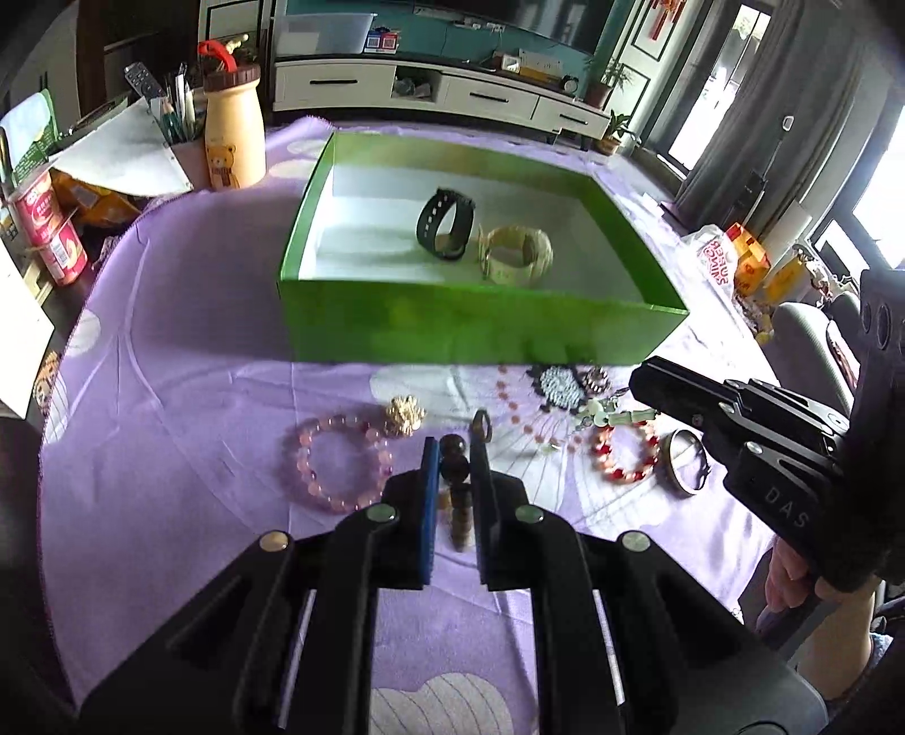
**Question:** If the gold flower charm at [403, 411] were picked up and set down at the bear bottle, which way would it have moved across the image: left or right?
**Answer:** left

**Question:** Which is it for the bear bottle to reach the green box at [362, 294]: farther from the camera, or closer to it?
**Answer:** closer

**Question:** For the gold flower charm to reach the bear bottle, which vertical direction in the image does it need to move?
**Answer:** up

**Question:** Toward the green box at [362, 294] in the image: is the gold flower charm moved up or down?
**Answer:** up

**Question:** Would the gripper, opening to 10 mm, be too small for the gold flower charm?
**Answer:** yes

